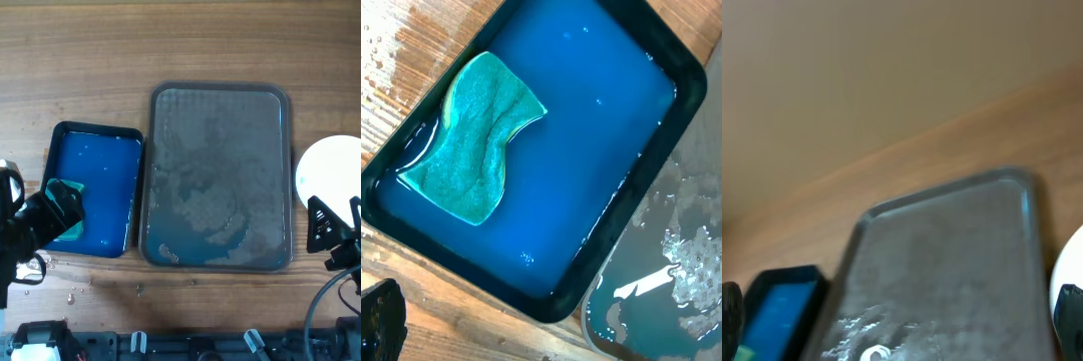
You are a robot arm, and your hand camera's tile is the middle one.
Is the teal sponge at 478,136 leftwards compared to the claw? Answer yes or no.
yes
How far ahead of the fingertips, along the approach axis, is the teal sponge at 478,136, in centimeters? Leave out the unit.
15.2
